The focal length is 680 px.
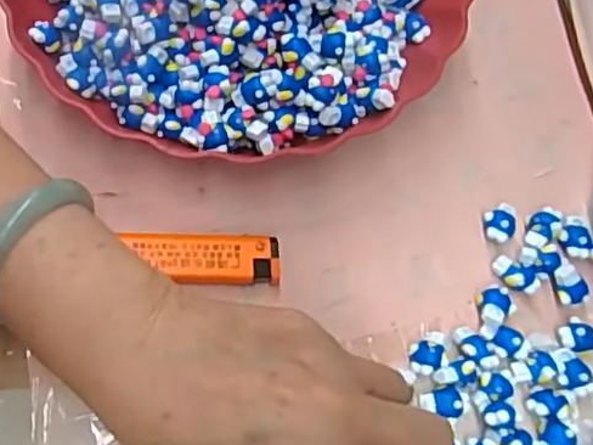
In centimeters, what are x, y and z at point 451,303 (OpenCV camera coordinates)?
(7.3, 3.9, 35.6)

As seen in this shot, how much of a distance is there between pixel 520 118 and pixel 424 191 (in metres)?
0.070

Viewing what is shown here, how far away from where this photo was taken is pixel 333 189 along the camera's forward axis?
0.365m

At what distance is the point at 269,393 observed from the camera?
0.811 ft

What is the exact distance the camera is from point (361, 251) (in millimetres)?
358

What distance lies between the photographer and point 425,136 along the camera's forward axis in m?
0.387

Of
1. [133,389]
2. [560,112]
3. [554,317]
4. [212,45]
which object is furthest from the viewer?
[560,112]

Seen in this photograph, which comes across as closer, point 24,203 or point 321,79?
point 24,203

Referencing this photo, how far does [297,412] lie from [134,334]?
6.3 centimetres

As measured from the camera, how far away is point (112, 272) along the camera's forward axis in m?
0.253

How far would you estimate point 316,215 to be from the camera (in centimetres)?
35.8

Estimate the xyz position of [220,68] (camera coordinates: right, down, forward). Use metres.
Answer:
(-0.037, -0.075, 0.326)

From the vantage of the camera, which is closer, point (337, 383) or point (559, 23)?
point (337, 383)

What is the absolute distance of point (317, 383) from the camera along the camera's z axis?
252mm

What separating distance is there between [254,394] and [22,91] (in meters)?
0.215

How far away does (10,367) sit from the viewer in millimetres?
305

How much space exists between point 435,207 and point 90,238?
0.191 metres

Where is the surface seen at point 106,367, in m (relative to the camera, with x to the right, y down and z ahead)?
(-0.069, 0.053, 0.243)

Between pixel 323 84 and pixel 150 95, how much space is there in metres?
0.086

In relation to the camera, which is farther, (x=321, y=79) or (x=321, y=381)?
(x=321, y=79)

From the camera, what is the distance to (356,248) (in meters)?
0.358

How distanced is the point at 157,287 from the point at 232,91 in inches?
4.56

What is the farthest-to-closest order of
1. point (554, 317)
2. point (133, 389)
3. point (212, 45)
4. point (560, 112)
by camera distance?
point (560, 112) > point (554, 317) > point (212, 45) > point (133, 389)
